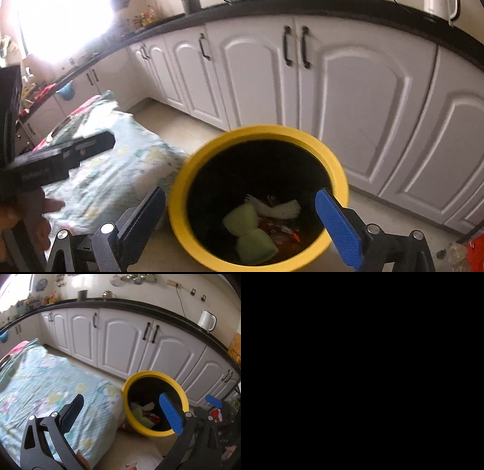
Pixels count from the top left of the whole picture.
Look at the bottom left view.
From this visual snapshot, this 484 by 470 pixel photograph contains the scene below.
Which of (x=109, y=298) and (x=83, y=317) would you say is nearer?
(x=83, y=317)

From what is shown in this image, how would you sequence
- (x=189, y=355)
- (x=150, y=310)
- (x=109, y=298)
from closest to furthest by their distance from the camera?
(x=150, y=310) < (x=189, y=355) < (x=109, y=298)

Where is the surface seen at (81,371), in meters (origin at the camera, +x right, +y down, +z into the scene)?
(-0.120, 0.003, 0.273)

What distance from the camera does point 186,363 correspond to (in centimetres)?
53.3

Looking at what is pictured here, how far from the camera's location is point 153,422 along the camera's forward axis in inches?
15.18

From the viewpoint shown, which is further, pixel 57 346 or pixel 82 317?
pixel 57 346

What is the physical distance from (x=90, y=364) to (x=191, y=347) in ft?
3.11

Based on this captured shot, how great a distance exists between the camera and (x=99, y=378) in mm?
273

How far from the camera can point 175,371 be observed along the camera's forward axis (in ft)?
2.00

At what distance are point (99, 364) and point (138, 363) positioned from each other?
16.07 inches

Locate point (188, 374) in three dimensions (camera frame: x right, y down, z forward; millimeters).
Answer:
(523, 39, 573)

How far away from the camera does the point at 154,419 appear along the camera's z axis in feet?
1.33

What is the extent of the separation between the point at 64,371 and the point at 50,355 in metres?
0.13

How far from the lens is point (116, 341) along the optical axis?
2.223ft

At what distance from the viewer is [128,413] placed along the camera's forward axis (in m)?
0.24

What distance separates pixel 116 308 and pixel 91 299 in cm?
71.3

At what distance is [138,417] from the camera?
37.8 cm
